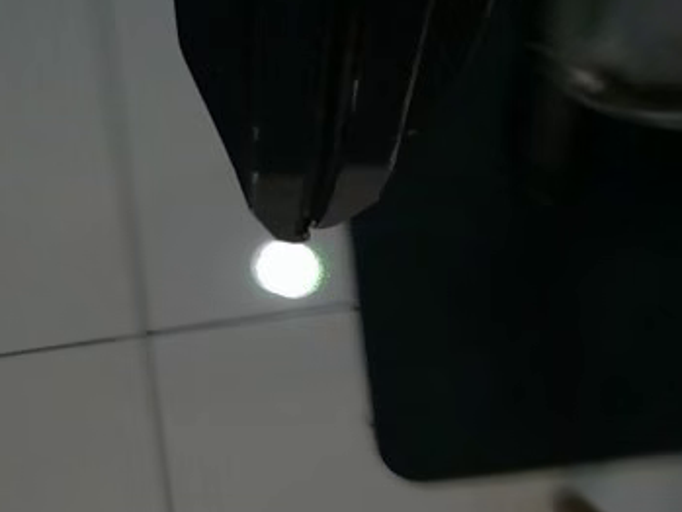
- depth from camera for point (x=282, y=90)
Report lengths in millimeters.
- That's 75 mm.
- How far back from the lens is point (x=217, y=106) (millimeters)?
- 81 mm or so.
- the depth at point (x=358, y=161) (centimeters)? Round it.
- Around 8 cm.
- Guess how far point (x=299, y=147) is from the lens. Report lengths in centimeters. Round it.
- About 8 cm from the camera.
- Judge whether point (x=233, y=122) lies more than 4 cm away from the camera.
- Yes.
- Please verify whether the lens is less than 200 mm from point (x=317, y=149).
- Yes.
